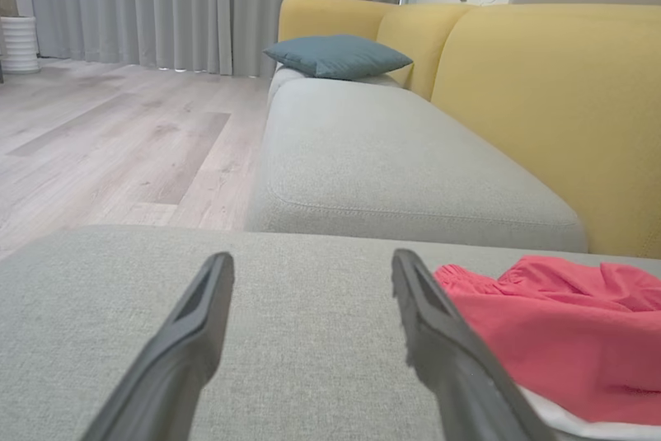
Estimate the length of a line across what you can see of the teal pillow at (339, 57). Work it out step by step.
Real size ≈ 59.8 cm
Opposite edges: (269, 57), (407, 57)
Apparent size = 407 - 269 = 138 px
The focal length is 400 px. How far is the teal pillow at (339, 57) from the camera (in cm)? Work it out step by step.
Depth = focal length · real size / apparent size = 400 · 59.8 / 138 = 173.3 cm
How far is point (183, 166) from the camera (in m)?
1.56
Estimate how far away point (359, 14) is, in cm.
256.1
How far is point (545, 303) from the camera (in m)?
0.24
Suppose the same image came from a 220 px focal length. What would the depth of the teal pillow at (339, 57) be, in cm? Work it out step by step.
Depth = focal length · real size / apparent size = 220 · 59.8 / 138 = 95.3 cm
